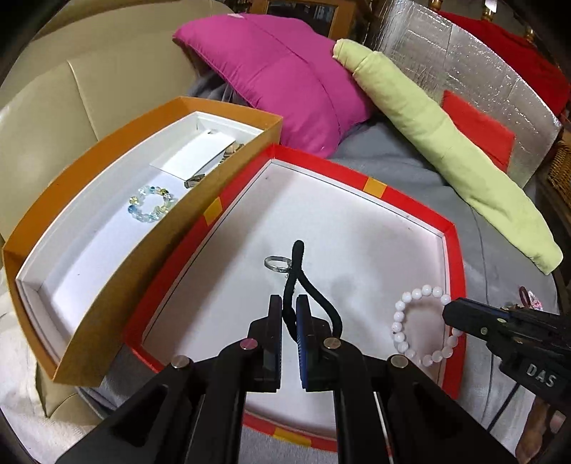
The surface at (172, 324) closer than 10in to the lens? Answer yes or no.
yes
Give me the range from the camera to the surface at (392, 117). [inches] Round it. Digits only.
13
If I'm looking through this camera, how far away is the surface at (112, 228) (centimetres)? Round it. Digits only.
18
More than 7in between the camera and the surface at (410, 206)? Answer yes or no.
yes
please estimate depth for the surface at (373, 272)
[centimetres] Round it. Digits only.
20
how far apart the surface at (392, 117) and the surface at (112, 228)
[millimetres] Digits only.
477
